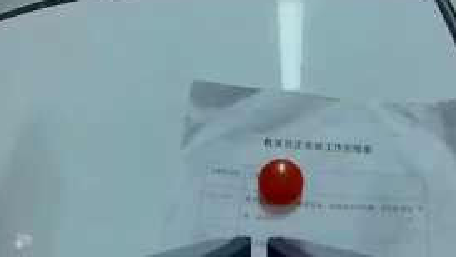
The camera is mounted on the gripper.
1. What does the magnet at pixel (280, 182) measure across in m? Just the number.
0.029
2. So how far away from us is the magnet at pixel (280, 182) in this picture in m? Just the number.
0.151
